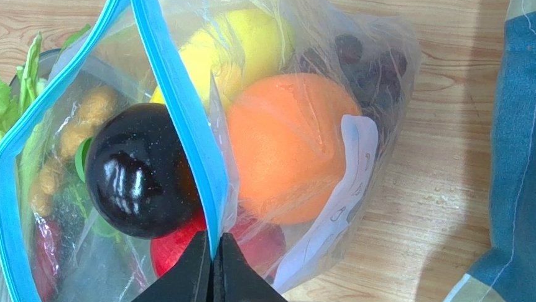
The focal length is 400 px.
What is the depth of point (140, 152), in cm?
17.7
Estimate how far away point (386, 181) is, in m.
0.317
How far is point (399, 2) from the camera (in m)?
0.298
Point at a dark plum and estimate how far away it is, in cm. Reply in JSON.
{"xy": [138, 174], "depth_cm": 17.6}
